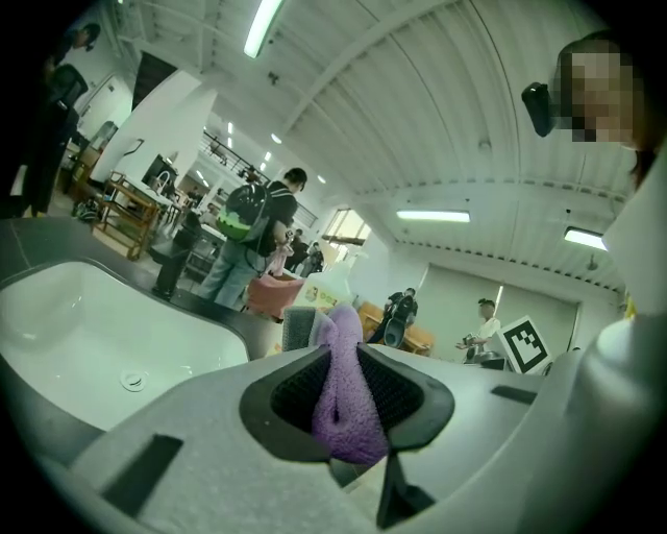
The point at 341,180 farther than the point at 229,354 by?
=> Approx. 2.86 m
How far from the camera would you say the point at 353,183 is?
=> Approx. 3.13 m
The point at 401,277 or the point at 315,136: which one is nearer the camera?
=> The point at 315,136
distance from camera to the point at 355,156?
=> Approx. 2.39 m
